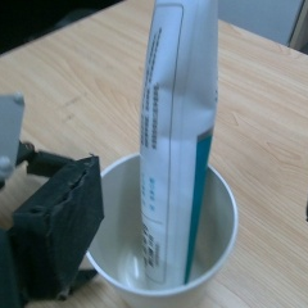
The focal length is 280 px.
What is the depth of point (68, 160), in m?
0.24
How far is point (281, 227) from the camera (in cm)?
23.5
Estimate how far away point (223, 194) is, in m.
0.15
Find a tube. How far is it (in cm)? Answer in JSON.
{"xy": [179, 128], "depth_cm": 13.0}
